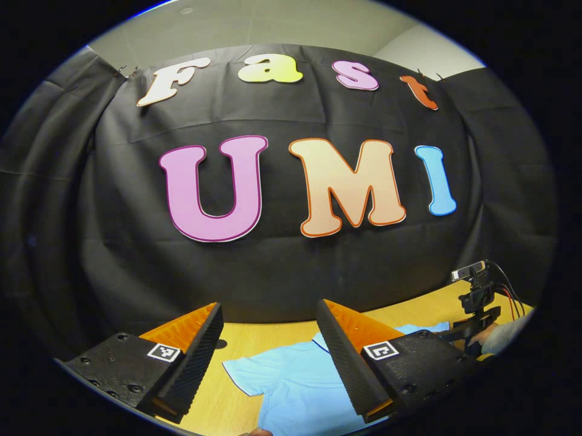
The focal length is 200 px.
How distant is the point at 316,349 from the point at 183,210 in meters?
0.517

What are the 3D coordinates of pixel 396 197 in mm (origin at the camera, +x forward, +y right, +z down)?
(493, 301, -66)

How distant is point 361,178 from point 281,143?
23.4 centimetres

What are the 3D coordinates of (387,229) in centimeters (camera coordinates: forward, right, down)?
(49.1, 26.8, 3.4)

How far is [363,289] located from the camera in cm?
50.3

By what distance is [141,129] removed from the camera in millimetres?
427

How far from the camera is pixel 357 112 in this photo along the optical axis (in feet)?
1.612

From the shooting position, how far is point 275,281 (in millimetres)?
481

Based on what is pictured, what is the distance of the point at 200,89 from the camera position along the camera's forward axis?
0.443 meters

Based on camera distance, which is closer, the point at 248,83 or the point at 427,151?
the point at 248,83

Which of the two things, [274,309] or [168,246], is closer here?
[168,246]

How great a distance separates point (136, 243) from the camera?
1.404ft

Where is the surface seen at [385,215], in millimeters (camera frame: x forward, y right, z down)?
(489, 262, -8)

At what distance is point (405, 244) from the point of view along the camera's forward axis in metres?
0.496

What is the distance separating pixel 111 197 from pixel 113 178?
6.7 cm

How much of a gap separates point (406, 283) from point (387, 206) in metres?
0.283

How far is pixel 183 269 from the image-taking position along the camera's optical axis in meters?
0.457

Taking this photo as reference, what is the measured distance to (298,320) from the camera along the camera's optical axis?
0.500m

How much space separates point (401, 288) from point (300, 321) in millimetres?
334

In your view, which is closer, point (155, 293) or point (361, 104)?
point (155, 293)

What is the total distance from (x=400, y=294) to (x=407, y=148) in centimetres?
52.7
